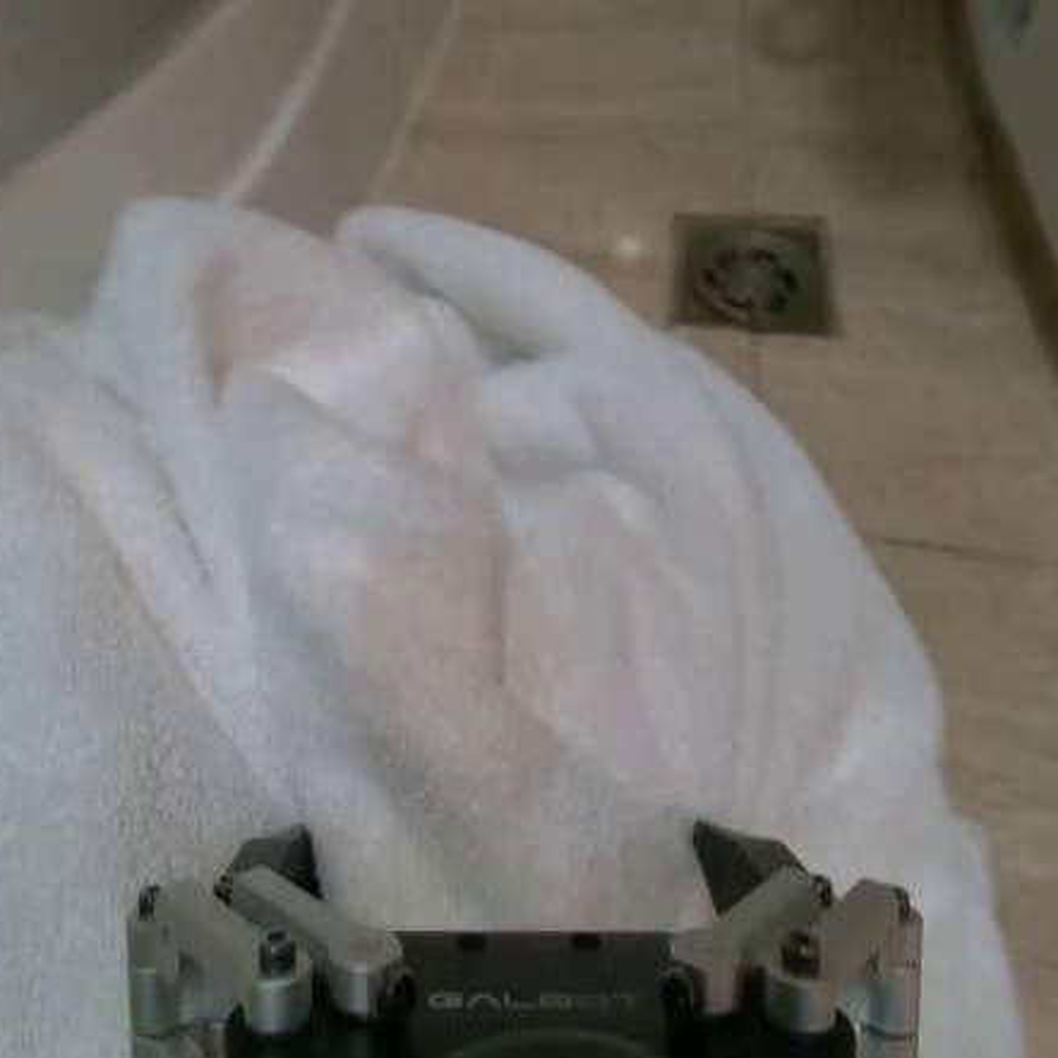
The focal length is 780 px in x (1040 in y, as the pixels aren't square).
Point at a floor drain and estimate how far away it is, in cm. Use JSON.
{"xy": [747, 274], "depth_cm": 50.2}
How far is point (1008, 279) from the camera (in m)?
0.487
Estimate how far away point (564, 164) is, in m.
0.567
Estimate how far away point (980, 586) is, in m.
0.387
